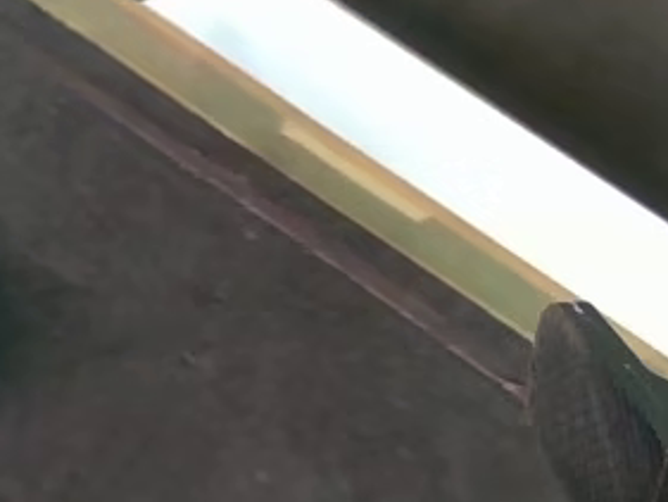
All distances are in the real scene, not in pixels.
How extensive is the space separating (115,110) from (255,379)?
14.2 cm

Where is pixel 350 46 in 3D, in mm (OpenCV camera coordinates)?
(7, -121, 627)

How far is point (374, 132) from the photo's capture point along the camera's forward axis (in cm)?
59.3

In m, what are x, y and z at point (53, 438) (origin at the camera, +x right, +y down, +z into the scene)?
(-0.101, 0.068, 0.363)

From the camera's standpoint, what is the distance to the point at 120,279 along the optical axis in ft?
1.358

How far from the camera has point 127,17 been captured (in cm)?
49.6

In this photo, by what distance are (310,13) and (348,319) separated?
0.249m

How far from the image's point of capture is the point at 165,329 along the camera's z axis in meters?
0.410

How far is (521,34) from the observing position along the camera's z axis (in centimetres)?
145.1

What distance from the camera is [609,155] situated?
4.570ft

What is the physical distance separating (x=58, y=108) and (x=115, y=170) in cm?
4.0

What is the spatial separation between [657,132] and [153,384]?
119.5 cm

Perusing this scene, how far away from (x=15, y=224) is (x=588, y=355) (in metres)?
0.305

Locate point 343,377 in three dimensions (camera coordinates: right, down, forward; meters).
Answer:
(0.002, 0.052, 0.434)

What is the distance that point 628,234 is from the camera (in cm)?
63.2

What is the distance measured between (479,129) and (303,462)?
290mm

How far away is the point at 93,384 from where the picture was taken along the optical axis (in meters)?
0.383

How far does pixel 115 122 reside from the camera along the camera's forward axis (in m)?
0.461
